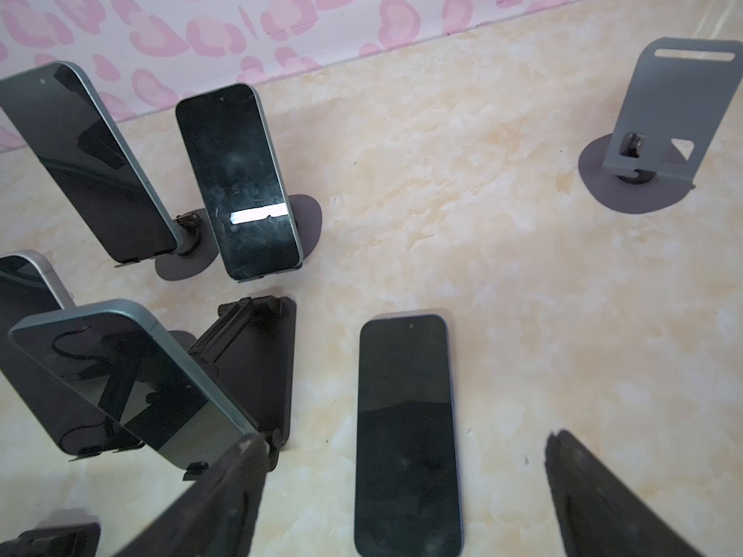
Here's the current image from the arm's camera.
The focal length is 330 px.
Prompt: Which direction, left or right, would a camera pan that heads away from the dark phone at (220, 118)?
Response: right

Prompt: From the camera's own point of view, is the grey phone stand at (638, 167) toward its right or left?
Response: right

